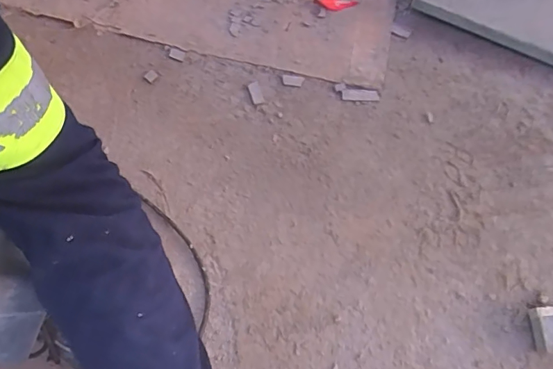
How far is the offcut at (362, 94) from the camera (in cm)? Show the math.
Opposite edges: (341, 94), (379, 96)
Actual span ≈ 6.1 cm
Apparent span = √((379 − 341)² + (96 − 94)²) = 38 px
Focal length ≈ 440 px
Depth = focal length × actual span / apparent span = 440 × 6.1 / 38 = 70.6 cm
